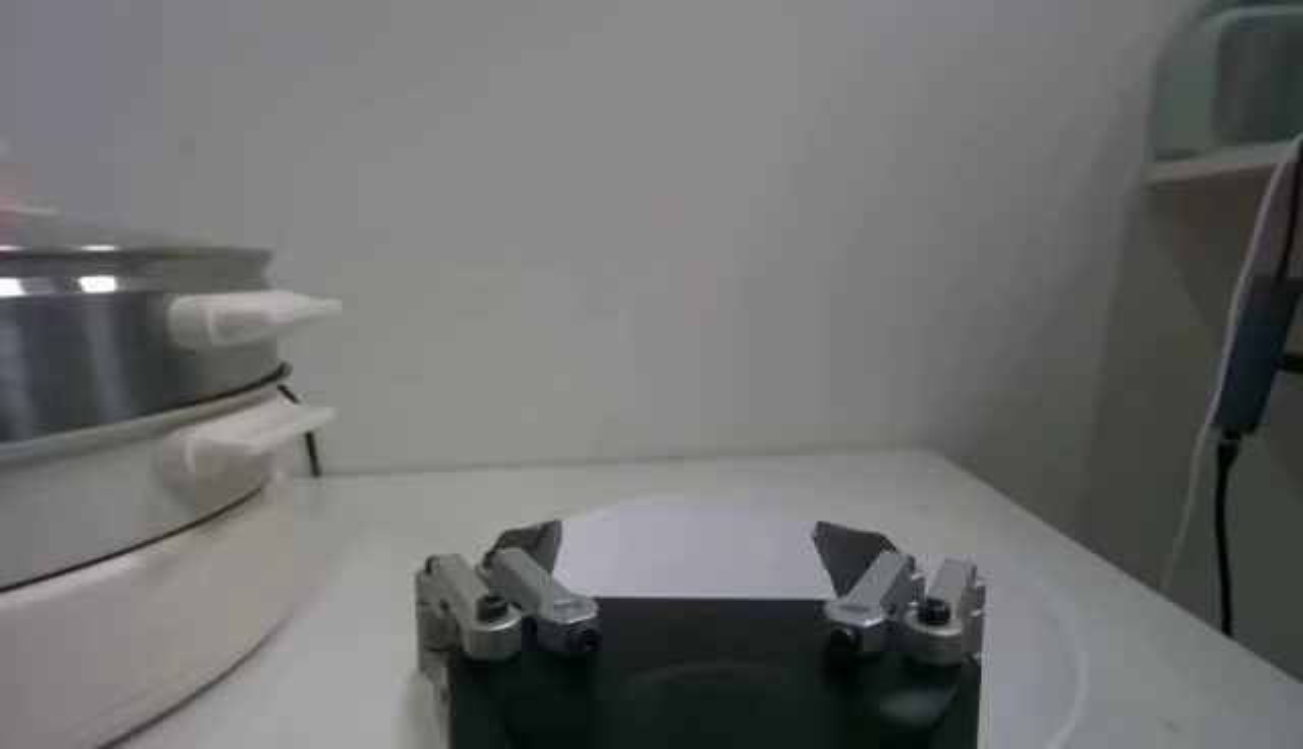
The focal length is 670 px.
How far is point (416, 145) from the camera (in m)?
0.617
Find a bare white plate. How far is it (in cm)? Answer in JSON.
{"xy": [795, 552], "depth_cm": 44.9}
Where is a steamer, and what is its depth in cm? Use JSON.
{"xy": [123, 469], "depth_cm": 28.8}
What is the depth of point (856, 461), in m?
0.672
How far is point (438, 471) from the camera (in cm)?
67.1
